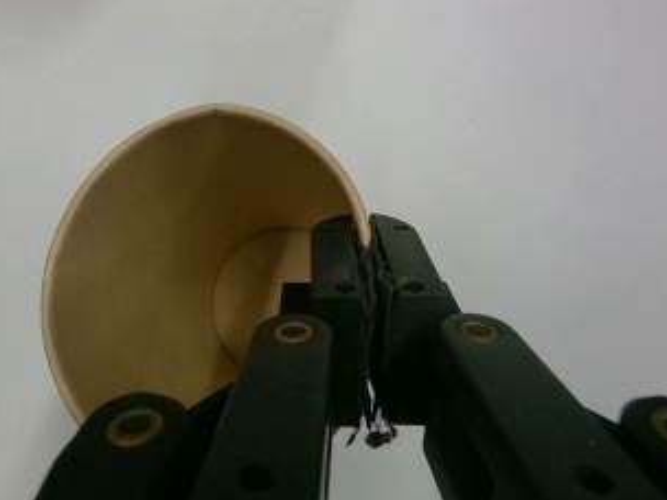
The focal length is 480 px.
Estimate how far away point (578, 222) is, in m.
0.19
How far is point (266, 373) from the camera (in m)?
0.06
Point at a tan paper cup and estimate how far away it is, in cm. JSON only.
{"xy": [178, 248], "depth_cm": 16.3}
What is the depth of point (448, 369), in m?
0.07
